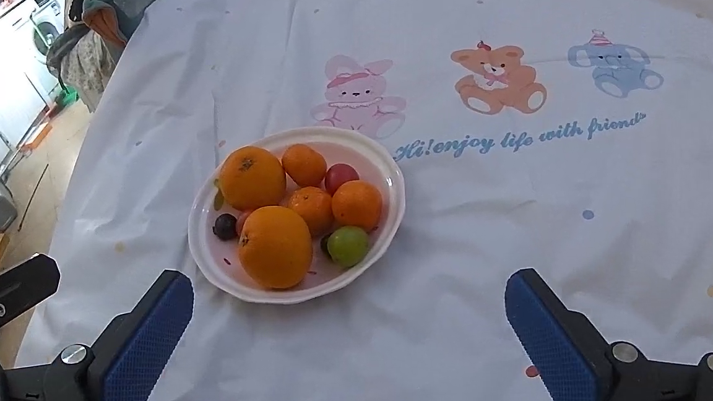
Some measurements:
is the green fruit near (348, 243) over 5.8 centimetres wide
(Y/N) N
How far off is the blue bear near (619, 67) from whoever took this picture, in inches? Roughly 14.6 inches from the viewpoint.
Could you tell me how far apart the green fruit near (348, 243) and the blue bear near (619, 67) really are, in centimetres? Straight line: 38.9 centimetres.
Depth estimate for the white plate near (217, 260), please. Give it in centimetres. The white plate near (217, 260) sits about 31.1 centimetres away.
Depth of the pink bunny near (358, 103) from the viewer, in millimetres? It's about 442 millimetres away.
